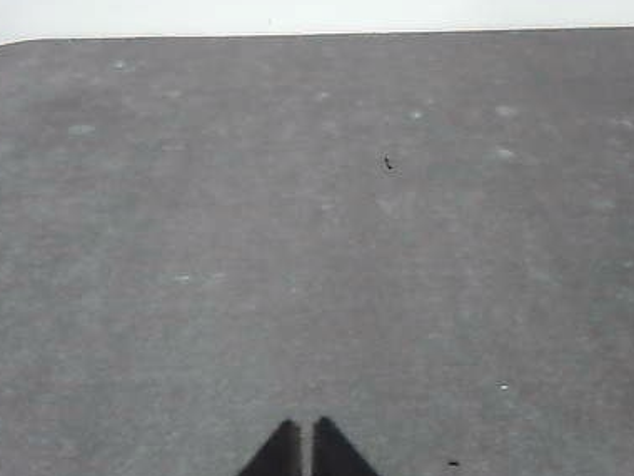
In camera coordinates, the spot at (442, 32) has a depth of 70.9 cm.
Seen from the camera, the spot at (457, 231) lies at a depth of 40.6 cm.
The Euclidean distance from the spot at (416, 234) to the spot at (37, 475) measures 22.3 cm.
Between the spot at (406, 393) and the spot at (416, 234), the object deeper in the scene is the spot at (416, 234).
